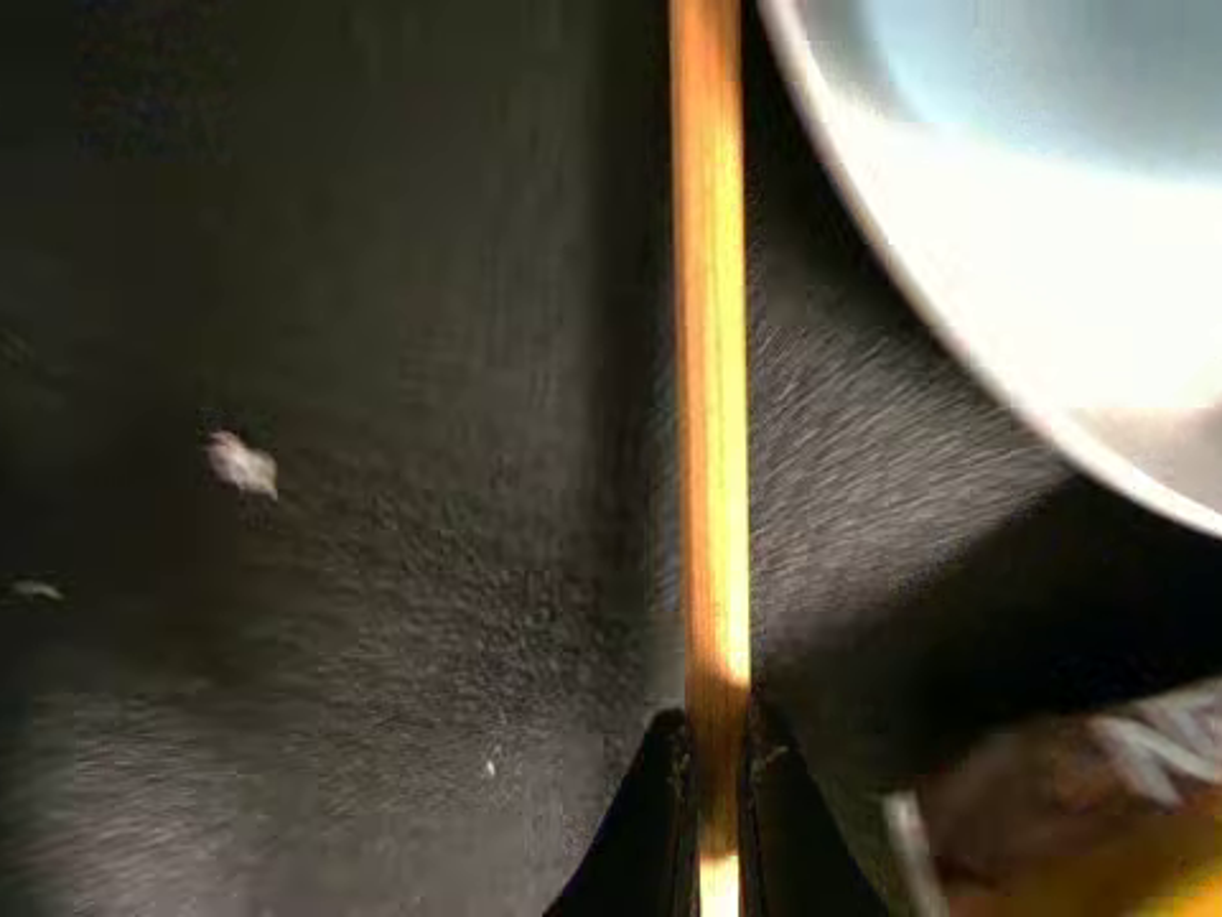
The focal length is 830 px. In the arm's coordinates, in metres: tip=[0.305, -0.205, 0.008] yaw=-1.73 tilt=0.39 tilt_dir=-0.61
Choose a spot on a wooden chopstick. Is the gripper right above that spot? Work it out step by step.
Wooden chopstick: at (716, 90)
Where the gripper would land: (698, 697)
Error right in the image ≈ -0.001 m
Error up in the image ≈ 0.074 m
Image right, in the arm's axes = (cos(yaw), sin(yaw)) = (cos(-1.73), sin(-1.73)) = (-0.159, -0.987)
Image up, in the arm's axes = (-sin(yaw), cos(yaw)) = (0.987, -0.159)
Move = error right · image right + error up · image up = -0.001 · (-0.159, -0.987) + 0.074 · (0.987, -0.159) = (0.073, -0.011) m
Target = tip + move = (0.305, -0.205) + (0.073, -0.011) = (0.378, -0.216) m
Length of the move = √(0.073² + (-0.011)²) = 0.074 m
Lined up (within 0.02 m)? 0.074 ≥ 0.02, so no
